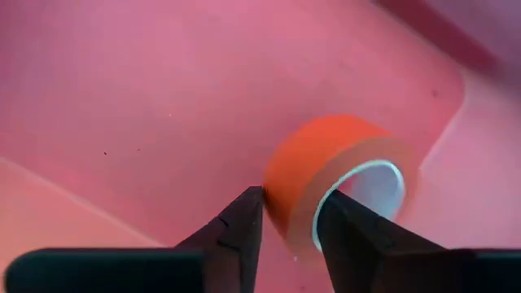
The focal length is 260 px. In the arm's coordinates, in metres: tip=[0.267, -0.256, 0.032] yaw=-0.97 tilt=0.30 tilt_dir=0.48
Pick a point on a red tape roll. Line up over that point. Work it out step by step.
Red tape roll: pixel (326, 176)
Where the gripper would land: (286, 193)
Gap right in the image ~ 0.011 m
Gap up in the image ~ 0.011 m
Image right, in the arm's axes = (cos(yaw), sin(yaw)) = (cos(-0.97), sin(-0.97)) = (0.565, -0.825)
Image up, in the arm's axes = (-sin(yaw), cos(yaw)) = (0.825, 0.565)
Move = gap right * image right + gap up * image up = 0.011 * (0.565, -0.825) + 0.011 * (0.825, 0.565) = (0.015, -0.003) m
New position = tip + move = (0.267, -0.256) + (0.015, -0.003) = (0.282, -0.259) m
Length of the move = sqrt(0.015**2 + (-0.003)**2) = 0.015 m
Lined up before the move (within 0.02 m)? 0.015 < 0.02, so yes
